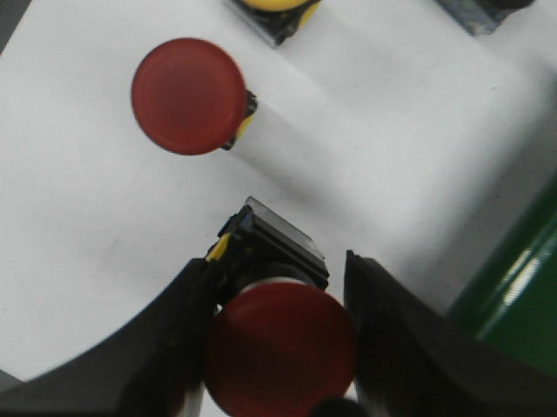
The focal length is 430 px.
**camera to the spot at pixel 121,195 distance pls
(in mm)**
About 222 millimeters.

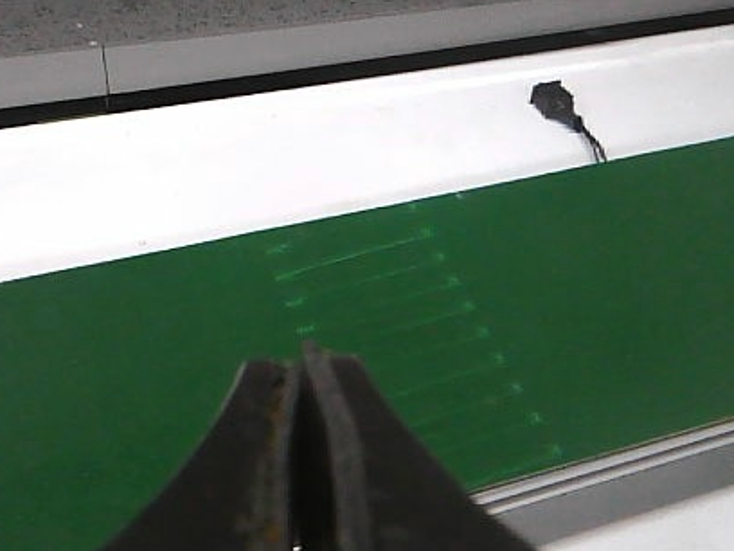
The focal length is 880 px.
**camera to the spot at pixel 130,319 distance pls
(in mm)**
About 371 millimeters.

